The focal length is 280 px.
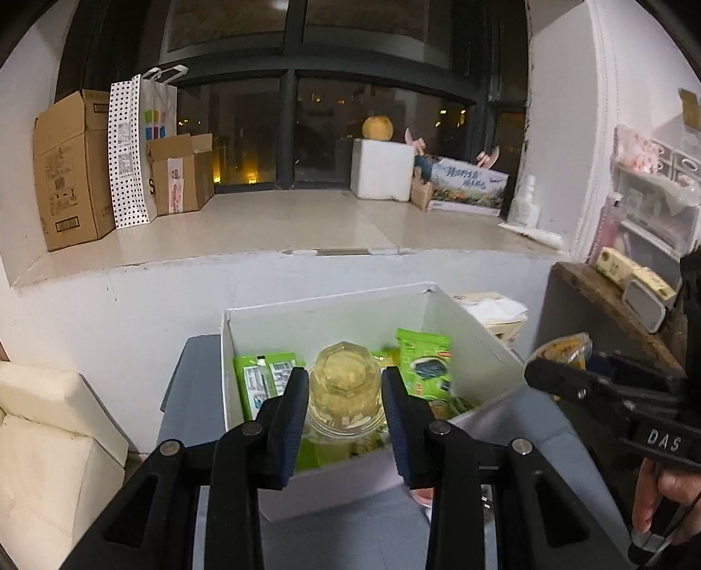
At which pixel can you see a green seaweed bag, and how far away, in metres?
(426, 365), 0.321 metres

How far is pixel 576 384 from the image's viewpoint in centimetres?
10.0

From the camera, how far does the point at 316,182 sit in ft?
2.99

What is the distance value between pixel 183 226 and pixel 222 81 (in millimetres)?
554

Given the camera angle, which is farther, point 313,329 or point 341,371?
point 313,329

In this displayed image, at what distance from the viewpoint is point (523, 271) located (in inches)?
22.51

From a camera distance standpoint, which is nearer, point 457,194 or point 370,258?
point 370,258

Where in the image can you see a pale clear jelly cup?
(344,387)

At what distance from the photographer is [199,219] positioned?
564 millimetres

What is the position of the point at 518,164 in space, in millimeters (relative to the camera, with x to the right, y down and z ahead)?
(576, -425, 771)

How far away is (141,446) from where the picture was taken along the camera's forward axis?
57.8 cm

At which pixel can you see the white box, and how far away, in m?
[324,311], 0.339 m

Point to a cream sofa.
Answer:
[47, 423]

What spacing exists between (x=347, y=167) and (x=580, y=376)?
3.095ft

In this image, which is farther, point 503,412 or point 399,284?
point 399,284

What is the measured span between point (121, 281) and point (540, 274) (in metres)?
0.91

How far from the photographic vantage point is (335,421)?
10.2 cm

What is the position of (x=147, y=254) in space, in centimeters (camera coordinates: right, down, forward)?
(-36.2, -6.0, 40.0)

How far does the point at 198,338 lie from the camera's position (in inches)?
16.43

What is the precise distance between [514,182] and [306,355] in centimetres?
89.4

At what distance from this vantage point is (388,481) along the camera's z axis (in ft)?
0.68
